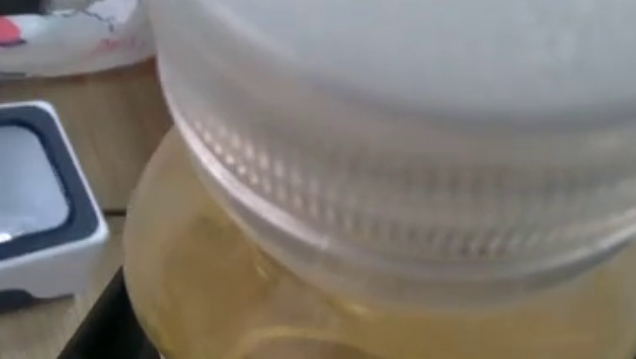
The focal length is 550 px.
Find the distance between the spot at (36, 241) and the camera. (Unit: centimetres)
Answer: 26.6cm
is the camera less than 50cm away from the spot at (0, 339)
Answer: Yes
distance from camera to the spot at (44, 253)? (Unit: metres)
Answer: 0.266m
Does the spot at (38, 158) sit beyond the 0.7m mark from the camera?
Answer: No
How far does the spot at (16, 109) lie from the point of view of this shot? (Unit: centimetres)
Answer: 30.1cm
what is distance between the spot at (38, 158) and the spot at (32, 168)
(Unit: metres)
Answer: 0.007m
